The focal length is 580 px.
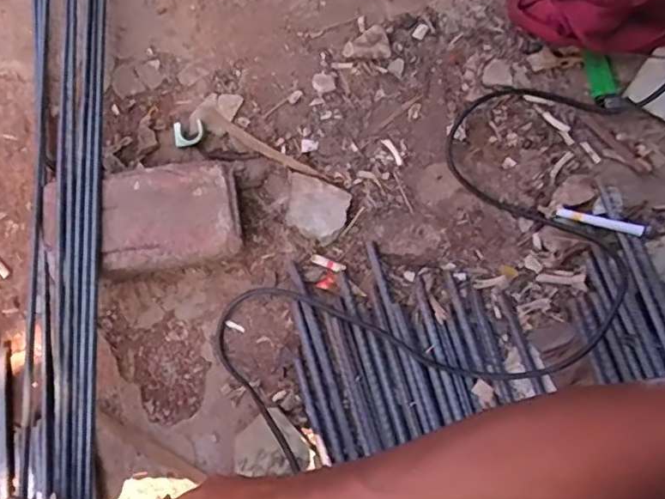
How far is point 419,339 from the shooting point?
1.921 feet

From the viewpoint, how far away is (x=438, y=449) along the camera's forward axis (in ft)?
1.113

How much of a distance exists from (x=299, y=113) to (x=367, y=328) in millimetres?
251

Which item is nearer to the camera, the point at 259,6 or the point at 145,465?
the point at 145,465

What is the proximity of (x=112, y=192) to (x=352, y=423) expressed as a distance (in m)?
0.324

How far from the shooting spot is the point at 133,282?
601mm

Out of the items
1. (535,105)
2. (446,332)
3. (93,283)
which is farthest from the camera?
(535,105)

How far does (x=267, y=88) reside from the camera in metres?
0.652

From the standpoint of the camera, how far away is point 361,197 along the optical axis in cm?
62.7

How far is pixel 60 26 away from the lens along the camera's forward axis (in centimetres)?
59.5

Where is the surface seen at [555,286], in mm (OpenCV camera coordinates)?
(224, 37, 607)

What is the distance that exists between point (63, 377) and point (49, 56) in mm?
337

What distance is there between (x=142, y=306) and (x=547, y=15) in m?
0.525

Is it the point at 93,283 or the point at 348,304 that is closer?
the point at 93,283

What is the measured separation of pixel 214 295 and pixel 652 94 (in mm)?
503

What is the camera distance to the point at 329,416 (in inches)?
22.32

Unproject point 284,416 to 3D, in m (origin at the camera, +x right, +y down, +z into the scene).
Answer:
(-0.047, 0.161, 0.559)

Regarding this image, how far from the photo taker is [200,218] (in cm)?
55.9

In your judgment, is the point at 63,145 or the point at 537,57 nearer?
the point at 63,145

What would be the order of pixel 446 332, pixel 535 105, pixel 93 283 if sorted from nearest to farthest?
pixel 93 283 → pixel 446 332 → pixel 535 105

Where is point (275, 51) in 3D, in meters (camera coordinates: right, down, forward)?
(-0.067, -0.225, 0.658)

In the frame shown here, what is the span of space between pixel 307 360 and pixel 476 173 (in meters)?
0.271

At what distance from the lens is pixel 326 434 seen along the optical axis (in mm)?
563
